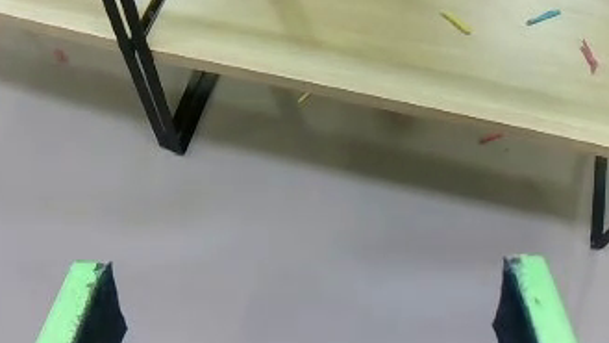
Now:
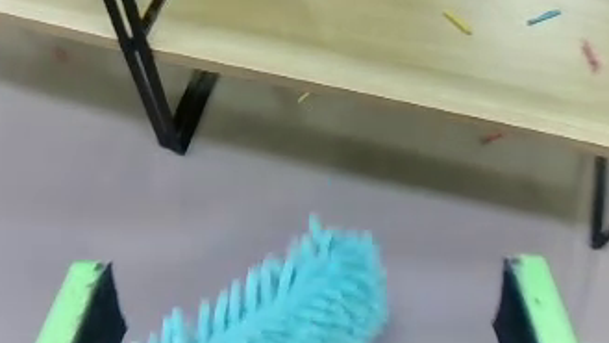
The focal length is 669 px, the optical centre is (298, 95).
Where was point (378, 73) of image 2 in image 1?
[377, 73]
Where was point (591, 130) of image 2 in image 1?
[590, 130]
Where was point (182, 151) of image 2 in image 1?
[181, 151]
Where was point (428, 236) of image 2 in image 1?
[427, 236]
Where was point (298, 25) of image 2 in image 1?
[297, 25]
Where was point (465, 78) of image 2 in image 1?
[464, 79]
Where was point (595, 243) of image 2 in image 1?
[595, 243]
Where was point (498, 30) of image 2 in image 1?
[497, 31]
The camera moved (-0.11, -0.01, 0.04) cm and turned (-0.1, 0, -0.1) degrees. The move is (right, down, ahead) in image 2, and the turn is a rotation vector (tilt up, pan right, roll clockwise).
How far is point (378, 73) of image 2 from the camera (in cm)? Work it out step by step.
Same point in image 1: (377, 73)
Lens distortion: small
With the camera's turn undone = (377, 73) rotated by (0.1, 0, 0.1) degrees = (377, 72)
Parallax in x = 377 - 378 = -1 px, too small to triangulate
Depth ≈ 46.5 cm
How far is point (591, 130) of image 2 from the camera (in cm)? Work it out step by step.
Same point in image 1: (590, 130)
Lens distortion: too large to triangulate
Depth ≈ 43.5 cm
